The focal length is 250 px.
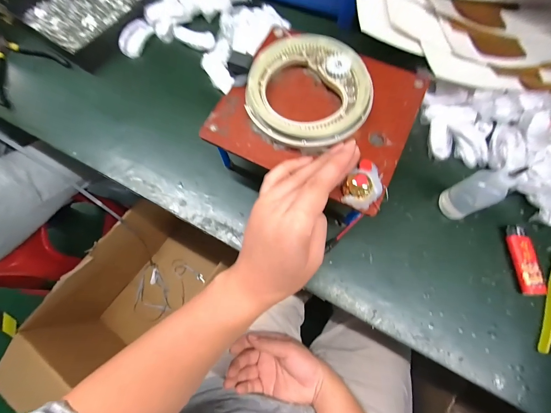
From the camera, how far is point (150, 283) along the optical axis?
1016mm

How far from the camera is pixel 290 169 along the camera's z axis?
243 millimetres

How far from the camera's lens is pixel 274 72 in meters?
0.291

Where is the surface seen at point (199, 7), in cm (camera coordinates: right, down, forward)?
(-12.8, -33.3, 42.4)

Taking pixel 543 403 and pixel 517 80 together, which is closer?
pixel 543 403

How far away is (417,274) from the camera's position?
1.008ft

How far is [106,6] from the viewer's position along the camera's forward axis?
0.428 m

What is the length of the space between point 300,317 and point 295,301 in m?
0.043

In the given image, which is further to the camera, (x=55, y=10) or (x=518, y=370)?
(x=55, y=10)

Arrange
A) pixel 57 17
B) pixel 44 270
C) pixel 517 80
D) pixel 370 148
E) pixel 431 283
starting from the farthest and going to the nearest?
1. pixel 44 270
2. pixel 57 17
3. pixel 517 80
4. pixel 431 283
5. pixel 370 148

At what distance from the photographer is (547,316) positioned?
289 millimetres

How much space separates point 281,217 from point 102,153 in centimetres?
39.1

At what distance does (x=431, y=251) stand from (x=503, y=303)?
9.3 cm

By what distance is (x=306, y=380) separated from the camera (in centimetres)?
38.4

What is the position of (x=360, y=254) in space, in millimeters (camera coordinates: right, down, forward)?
(106, 60, 316)

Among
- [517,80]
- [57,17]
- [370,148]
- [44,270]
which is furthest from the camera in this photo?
[44,270]

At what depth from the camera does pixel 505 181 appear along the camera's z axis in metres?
0.256

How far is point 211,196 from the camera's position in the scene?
0.346m

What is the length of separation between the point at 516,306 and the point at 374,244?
0.563 ft

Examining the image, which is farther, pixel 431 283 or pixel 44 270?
pixel 44 270

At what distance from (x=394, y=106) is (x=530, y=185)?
0.702ft

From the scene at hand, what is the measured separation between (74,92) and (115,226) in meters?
0.468

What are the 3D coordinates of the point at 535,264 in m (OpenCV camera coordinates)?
(0.303, 0.068, 0.295)
